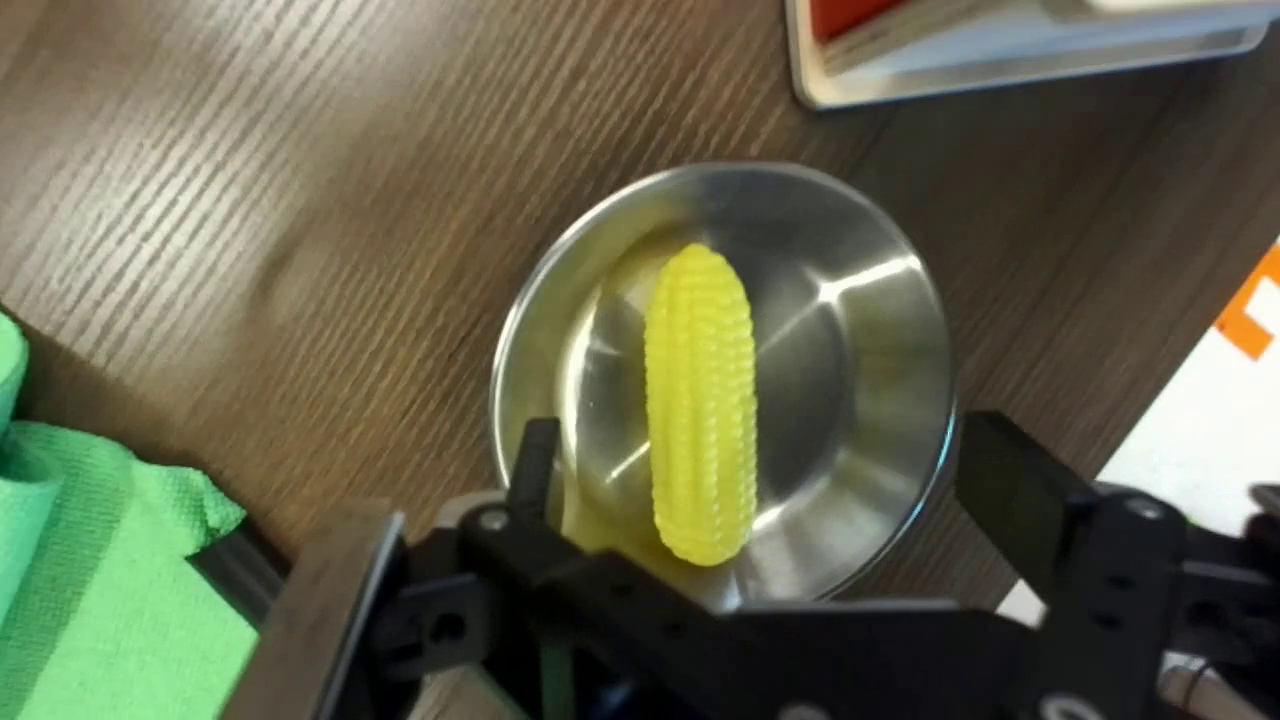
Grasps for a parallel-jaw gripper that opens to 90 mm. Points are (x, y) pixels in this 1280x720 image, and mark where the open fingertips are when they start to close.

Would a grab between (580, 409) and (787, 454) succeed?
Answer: Yes

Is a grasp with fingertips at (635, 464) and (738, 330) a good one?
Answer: No

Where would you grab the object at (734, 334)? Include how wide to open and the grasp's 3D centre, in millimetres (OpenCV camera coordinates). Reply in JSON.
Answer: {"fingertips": [[602, 407], [767, 389]], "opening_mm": 52, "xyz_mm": [14, 11, 226]}

